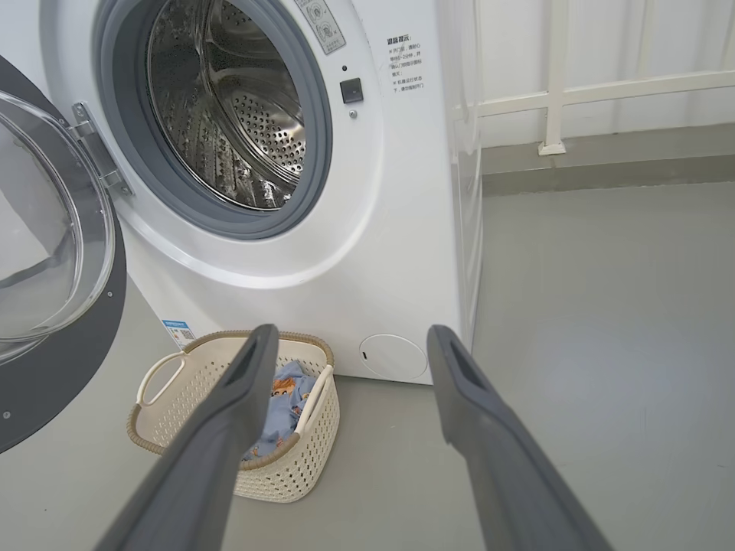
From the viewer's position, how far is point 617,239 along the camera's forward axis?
0.836m

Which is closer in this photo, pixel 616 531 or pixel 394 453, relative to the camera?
pixel 616 531

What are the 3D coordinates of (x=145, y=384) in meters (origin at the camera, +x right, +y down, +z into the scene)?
(-0.327, 0.161, 0.535)

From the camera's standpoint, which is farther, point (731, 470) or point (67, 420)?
point (67, 420)

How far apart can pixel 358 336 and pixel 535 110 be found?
887mm

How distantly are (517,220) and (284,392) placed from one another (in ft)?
2.371

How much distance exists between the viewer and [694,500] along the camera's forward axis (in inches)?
16.58

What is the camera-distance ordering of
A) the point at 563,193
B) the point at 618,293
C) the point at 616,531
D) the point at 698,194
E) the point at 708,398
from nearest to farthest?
the point at 616,531 → the point at 708,398 → the point at 618,293 → the point at 698,194 → the point at 563,193

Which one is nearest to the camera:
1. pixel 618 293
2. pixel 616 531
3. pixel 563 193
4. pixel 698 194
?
pixel 616 531

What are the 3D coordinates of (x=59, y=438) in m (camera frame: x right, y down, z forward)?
(-0.594, 0.315, 0.676)

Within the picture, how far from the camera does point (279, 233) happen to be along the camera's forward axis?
52.4cm

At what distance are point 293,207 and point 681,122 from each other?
1.182 meters

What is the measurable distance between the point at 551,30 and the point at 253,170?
80.5cm

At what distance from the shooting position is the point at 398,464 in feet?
1.704

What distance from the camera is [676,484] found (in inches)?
17.19

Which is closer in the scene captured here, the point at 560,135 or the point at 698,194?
the point at 698,194

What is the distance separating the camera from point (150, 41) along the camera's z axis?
0.471 metres

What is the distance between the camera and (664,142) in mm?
1025

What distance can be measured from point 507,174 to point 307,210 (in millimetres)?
774

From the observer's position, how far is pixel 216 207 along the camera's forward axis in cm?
55.5

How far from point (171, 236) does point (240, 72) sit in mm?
303

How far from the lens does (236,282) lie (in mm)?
578

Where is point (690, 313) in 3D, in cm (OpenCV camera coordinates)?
(51.3, 6.0, 63.2)
